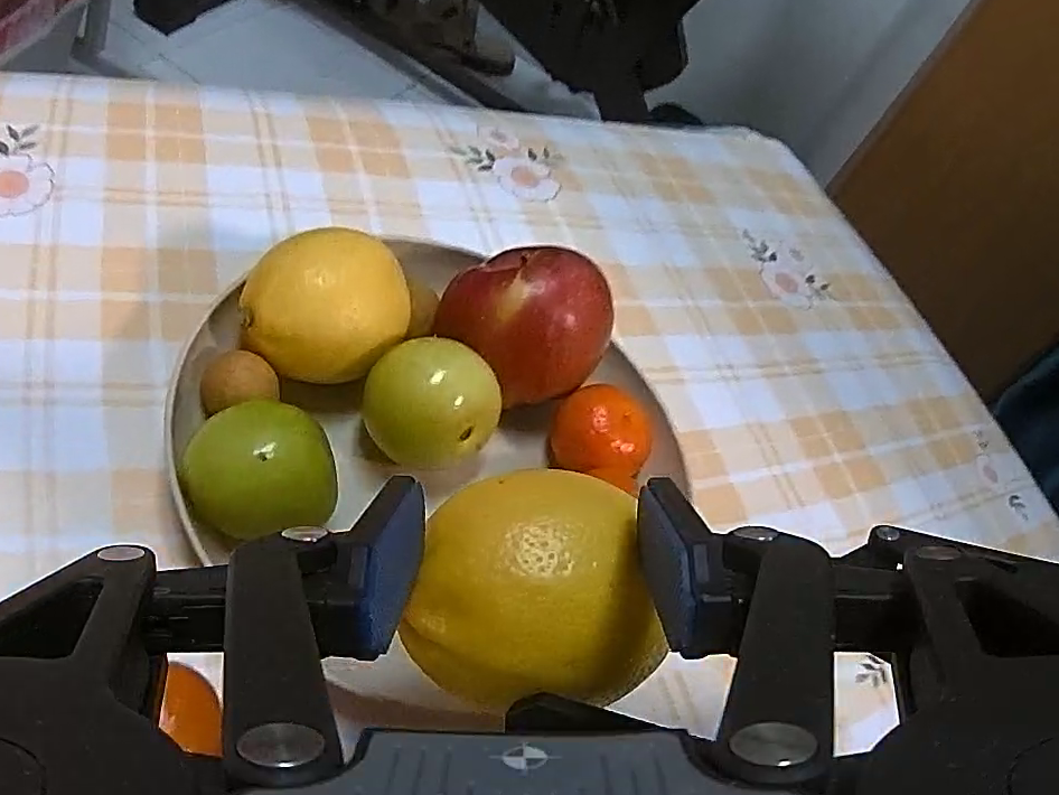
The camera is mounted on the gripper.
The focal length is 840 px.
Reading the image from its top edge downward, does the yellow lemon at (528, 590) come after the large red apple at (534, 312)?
yes

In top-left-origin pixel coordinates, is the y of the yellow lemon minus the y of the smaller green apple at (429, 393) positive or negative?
positive

